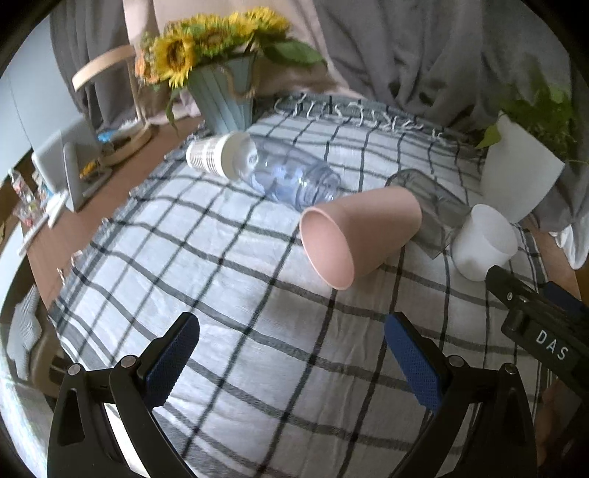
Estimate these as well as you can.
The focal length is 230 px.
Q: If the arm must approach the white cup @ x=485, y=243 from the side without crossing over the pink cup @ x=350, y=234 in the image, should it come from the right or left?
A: Right.
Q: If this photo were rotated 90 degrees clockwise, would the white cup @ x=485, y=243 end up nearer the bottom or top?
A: Bottom.
